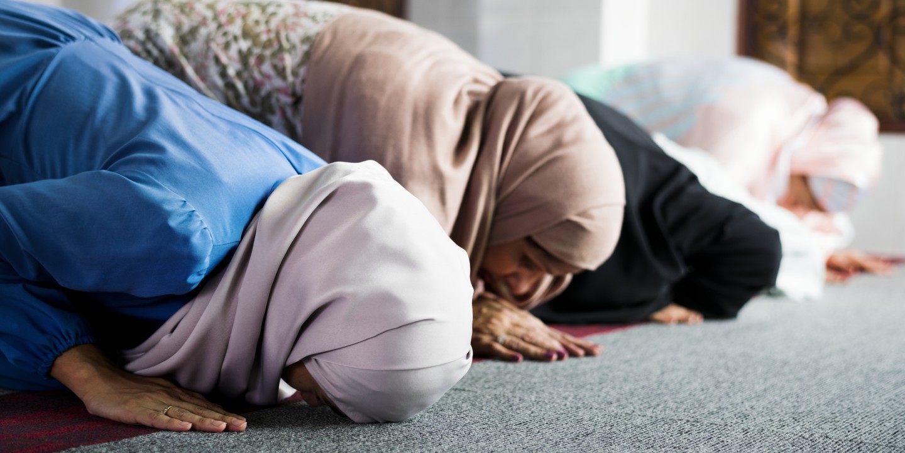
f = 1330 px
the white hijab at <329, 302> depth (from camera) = 4.7 feet
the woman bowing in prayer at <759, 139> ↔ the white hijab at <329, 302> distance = 5.7 feet
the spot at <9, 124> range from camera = 5.4 feet
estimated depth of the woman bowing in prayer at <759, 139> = 9.7 feet
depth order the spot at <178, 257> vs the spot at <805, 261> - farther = the spot at <805, 261>
